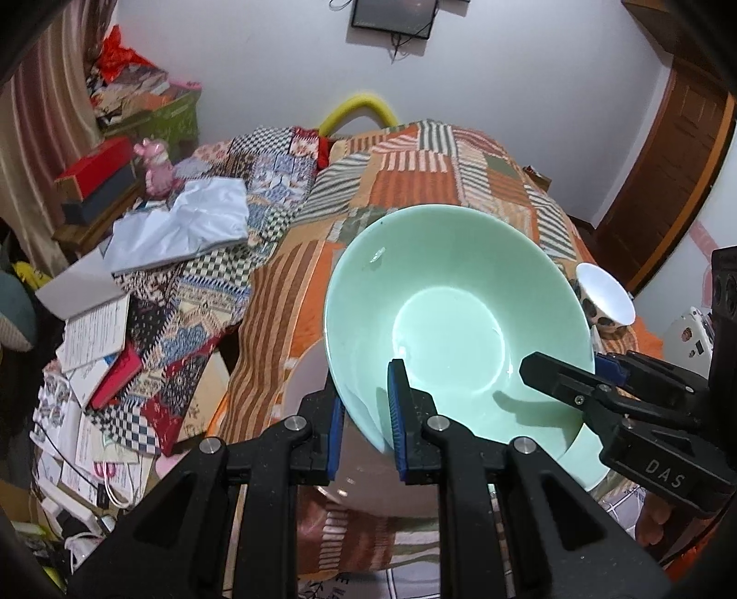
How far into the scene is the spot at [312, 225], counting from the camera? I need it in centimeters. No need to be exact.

Its depth is about 47 cm.

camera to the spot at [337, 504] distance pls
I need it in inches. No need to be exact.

Maybe 7 in.

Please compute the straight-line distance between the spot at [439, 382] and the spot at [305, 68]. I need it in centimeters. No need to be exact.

They're about 165 cm apart.

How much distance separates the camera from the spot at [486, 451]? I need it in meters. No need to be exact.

0.07 m or so.

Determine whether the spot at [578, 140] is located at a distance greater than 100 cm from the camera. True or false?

true

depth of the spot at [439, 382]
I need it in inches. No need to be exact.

About 6 in from the camera.

